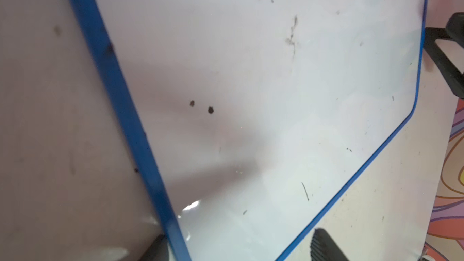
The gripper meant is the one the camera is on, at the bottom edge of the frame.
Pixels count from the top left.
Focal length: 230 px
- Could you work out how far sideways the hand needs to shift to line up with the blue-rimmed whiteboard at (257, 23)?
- 1.2 cm to the right
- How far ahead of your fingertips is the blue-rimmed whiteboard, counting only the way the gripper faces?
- 4.7 cm
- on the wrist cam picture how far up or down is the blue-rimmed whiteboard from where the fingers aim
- 7.8 cm up
